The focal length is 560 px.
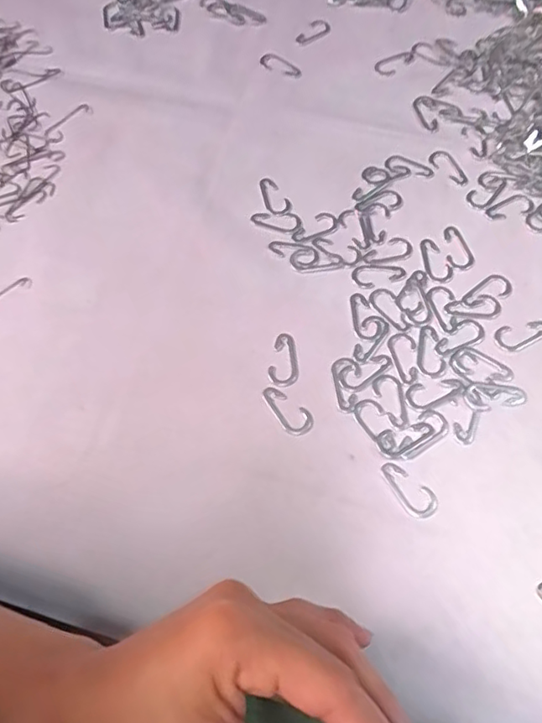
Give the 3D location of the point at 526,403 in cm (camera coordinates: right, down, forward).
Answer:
(15.8, 2.6, 34.6)

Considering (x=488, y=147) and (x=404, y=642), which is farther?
(x=488, y=147)

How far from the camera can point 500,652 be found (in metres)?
0.288

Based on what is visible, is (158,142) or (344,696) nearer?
(344,696)

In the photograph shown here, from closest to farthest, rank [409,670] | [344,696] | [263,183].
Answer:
1. [344,696]
2. [409,670]
3. [263,183]

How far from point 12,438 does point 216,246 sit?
0.615ft

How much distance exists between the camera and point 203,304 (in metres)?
0.382

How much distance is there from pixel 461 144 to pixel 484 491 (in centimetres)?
26.7

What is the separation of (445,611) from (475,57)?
43.0cm

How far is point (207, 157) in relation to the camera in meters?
0.432

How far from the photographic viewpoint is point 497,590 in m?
0.301

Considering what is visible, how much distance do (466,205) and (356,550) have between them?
25.9cm

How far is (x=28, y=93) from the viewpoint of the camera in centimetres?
47.1

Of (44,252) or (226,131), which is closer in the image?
(44,252)

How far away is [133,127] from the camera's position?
1.477ft

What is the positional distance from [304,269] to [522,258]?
0.493 ft

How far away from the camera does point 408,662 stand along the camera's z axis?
0.286 meters

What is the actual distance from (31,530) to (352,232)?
0.284 m

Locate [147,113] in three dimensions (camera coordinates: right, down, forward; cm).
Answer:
(-10.1, -20.3, 45.8)

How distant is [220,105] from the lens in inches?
17.91

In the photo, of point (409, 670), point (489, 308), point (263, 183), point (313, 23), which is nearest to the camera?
point (409, 670)

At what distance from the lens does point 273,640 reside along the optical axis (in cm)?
18.5

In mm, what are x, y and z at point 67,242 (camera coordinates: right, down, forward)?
(-148, -86, 406)
